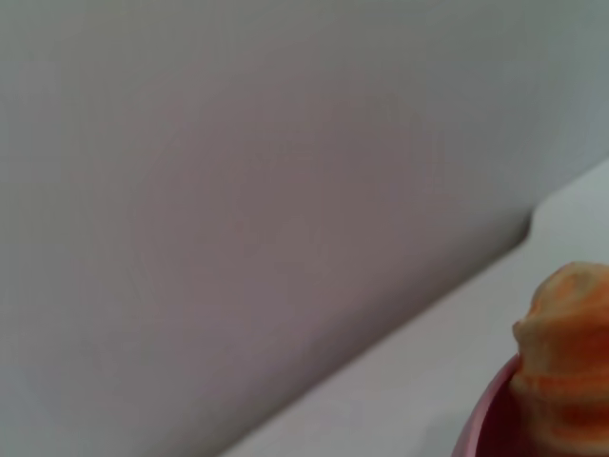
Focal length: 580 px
Give me the depth of point [160, 388]. Report lengths in meters. around 0.32 meters
Tell me if point [265, 81] is farther away than point [492, 330]. no
i need the depth for point [495, 250]
Report lengths in meters. around 0.46 meters
